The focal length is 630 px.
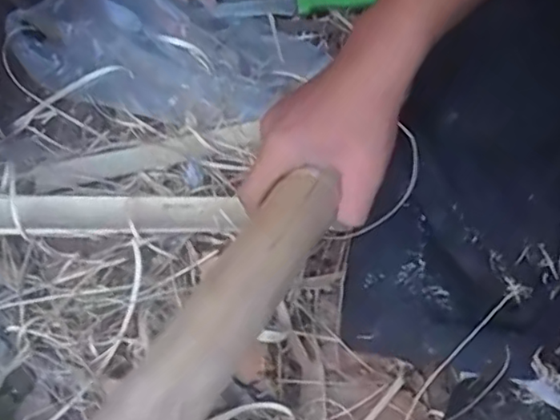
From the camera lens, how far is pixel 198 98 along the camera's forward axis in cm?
56.0

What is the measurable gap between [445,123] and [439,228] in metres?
0.075

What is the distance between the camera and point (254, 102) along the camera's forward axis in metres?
0.557

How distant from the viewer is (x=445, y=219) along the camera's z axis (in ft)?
1.452

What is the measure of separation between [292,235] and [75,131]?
0.256 metres

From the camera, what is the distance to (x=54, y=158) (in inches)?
19.54

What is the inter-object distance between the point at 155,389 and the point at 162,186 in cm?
22.8

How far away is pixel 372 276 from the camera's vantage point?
449 mm

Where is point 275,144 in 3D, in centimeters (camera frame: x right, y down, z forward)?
(-0.3, -4.1, 39.1)

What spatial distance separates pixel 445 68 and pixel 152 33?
28.5cm

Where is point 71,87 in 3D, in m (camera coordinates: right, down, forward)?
(-0.183, -0.107, 0.548)

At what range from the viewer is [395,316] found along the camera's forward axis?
15.87 inches

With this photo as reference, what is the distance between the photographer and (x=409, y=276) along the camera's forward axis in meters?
0.445

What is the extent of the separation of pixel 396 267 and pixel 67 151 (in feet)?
0.908

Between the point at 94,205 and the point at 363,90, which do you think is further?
the point at 94,205

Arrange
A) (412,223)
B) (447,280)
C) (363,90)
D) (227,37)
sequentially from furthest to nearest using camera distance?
1. (227,37)
2. (412,223)
3. (447,280)
4. (363,90)

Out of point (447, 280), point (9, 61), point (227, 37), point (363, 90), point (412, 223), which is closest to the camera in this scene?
point (363, 90)

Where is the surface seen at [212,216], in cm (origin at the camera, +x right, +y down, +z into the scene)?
(-4.8, 0.5, 44.3)

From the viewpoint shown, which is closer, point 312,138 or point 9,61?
point 312,138

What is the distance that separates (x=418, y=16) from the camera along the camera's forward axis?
0.387 metres

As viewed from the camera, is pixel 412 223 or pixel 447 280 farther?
pixel 412 223

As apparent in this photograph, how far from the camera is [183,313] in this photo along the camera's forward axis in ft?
1.055

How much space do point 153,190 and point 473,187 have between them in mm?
235
